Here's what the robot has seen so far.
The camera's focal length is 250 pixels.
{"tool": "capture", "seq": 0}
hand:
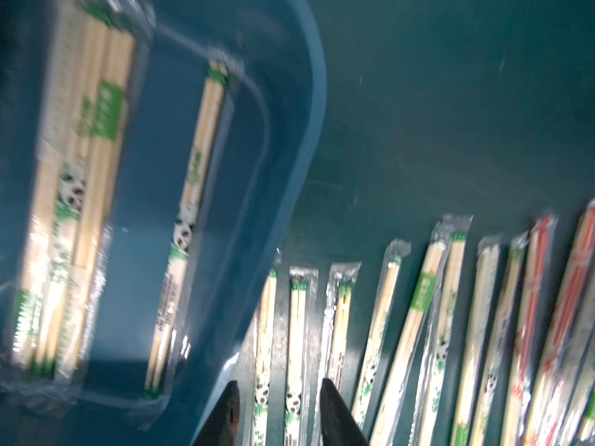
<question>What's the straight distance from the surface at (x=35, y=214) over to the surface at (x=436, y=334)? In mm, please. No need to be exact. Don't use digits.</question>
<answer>two hundred eighty-four millimetres</answer>
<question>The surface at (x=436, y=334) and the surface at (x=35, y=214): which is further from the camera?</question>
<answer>the surface at (x=436, y=334)</answer>
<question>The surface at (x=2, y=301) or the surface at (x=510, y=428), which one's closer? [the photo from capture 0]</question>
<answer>the surface at (x=2, y=301)</answer>
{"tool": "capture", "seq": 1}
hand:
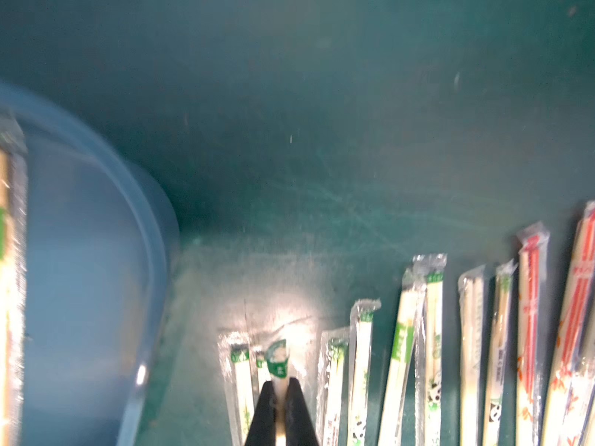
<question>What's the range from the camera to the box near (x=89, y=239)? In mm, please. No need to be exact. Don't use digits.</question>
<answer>one hundred thirty-three millimetres</answer>
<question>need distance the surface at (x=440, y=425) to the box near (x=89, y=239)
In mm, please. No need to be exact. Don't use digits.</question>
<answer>two hundred eighty-five millimetres</answer>
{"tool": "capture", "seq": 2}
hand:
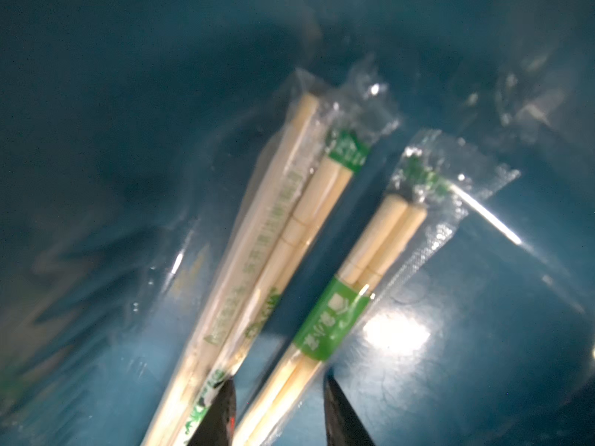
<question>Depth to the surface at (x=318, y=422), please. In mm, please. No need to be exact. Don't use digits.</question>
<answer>one hundred three millimetres</answer>
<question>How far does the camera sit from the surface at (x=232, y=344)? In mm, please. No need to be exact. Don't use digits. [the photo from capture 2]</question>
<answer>eighty-five millimetres</answer>
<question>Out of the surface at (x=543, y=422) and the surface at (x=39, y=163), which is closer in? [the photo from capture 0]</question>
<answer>the surface at (x=39, y=163)</answer>
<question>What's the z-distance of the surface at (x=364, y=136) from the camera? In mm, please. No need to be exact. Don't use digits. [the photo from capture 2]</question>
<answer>sixty-two millimetres</answer>
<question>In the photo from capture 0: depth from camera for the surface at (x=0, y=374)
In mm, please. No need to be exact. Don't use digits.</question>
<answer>one hundred forty-two millimetres</answer>
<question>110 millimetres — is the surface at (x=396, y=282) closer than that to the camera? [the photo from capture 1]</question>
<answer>nope</answer>
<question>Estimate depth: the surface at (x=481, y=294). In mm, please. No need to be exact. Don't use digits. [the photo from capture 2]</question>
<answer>seventy-eight millimetres</answer>
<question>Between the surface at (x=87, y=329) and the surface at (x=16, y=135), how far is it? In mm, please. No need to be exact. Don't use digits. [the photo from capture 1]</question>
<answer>one hundred six millimetres</answer>
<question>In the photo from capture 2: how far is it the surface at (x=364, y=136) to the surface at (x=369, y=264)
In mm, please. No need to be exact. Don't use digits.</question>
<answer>thirty-three millimetres</answer>
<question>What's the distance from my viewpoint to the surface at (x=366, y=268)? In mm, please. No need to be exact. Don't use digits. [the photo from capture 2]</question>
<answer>seventy-four millimetres</answer>
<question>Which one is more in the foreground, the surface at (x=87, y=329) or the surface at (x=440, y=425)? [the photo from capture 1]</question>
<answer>the surface at (x=87, y=329)</answer>
